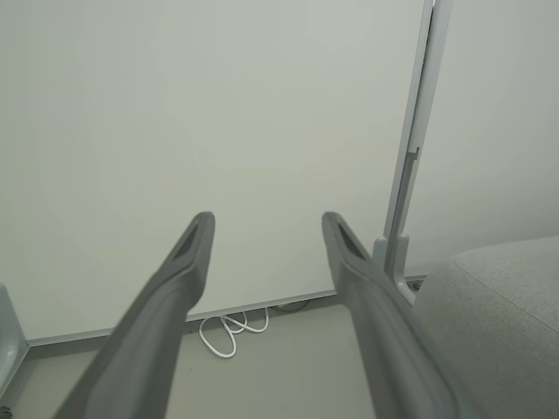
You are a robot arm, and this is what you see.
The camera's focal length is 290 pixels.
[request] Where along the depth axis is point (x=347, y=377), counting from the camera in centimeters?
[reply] 68.2
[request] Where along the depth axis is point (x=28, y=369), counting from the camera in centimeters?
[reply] 65.6
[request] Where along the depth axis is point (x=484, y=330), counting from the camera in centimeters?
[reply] 45.6
